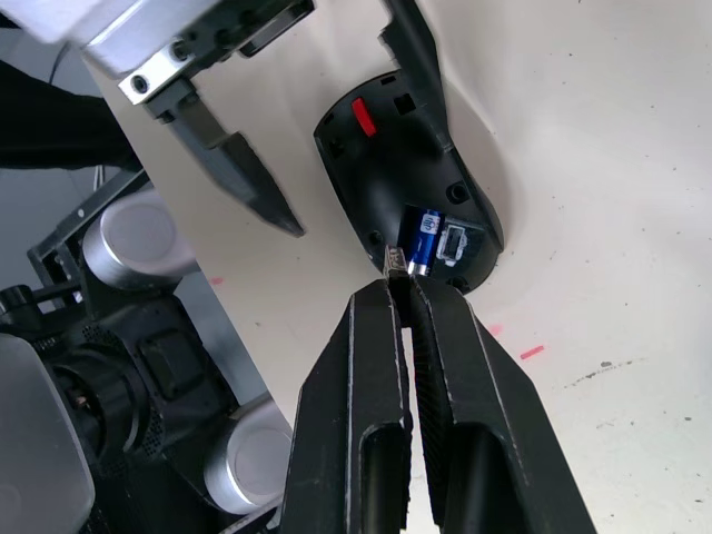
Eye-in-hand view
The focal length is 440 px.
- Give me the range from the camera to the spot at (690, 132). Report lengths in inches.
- roughly 6.8 in
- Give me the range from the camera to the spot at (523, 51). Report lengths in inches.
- roughly 7.4 in
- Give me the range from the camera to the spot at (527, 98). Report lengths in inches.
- roughly 7.5 in
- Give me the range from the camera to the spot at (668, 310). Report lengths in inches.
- roughly 7.2 in
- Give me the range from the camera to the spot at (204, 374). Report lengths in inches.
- roughly 15.7 in
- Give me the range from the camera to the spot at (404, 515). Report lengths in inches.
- roughly 2.5 in
